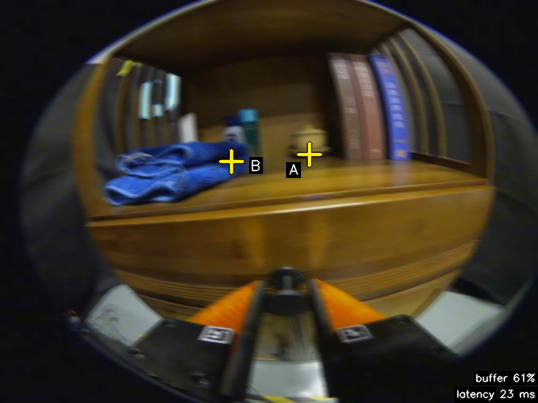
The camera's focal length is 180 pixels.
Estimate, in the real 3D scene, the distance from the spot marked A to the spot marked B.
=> 7.0 in
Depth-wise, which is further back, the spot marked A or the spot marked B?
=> the spot marked A
